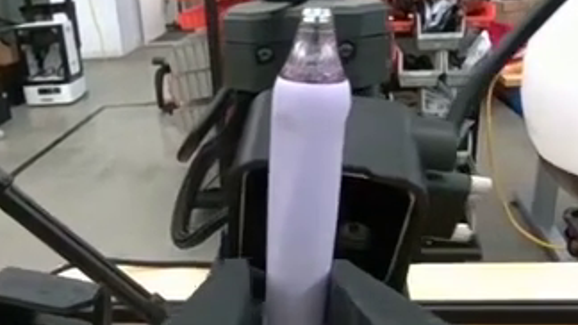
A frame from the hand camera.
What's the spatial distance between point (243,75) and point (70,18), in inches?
214.5
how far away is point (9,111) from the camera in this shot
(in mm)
4822
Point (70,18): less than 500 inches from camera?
Yep.
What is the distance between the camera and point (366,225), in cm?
16.3
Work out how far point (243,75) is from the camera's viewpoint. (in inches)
8.6
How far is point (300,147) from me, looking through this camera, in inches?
3.6
